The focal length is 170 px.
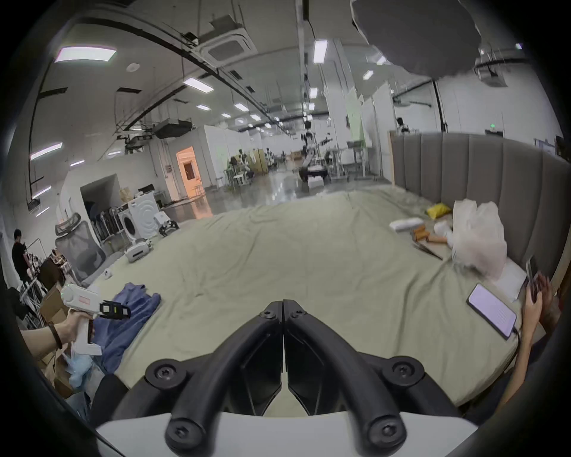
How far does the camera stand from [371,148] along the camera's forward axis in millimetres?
3263

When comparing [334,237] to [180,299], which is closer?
[180,299]

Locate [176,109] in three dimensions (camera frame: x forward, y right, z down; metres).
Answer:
(5.061, -4.679, -5.141)

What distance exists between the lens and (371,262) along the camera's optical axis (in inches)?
16.41

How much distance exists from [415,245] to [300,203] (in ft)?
2.27

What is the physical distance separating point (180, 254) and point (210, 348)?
21.92 inches

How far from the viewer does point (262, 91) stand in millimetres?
6103

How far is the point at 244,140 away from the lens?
267.78 inches

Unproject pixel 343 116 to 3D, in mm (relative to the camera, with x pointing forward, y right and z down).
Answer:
(4710, 1977, -3805)

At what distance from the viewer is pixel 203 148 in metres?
6.11

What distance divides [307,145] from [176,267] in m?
3.97

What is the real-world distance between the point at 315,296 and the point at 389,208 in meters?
0.58

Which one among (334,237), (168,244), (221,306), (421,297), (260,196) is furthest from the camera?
(260,196)

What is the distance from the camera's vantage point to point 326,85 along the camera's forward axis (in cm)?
441.6

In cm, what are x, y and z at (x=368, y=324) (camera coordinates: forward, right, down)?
(26.5, 15.8, 18.1)

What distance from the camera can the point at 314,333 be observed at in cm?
6.8

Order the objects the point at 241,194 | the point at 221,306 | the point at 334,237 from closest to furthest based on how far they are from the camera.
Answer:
the point at 221,306 → the point at 334,237 → the point at 241,194

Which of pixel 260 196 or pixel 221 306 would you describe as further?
pixel 260 196

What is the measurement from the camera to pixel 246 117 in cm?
646.6

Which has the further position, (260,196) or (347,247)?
(260,196)

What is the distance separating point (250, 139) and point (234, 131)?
3.119ft

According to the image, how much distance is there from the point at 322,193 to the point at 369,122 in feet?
6.74

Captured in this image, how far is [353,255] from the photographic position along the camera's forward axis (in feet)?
1.52
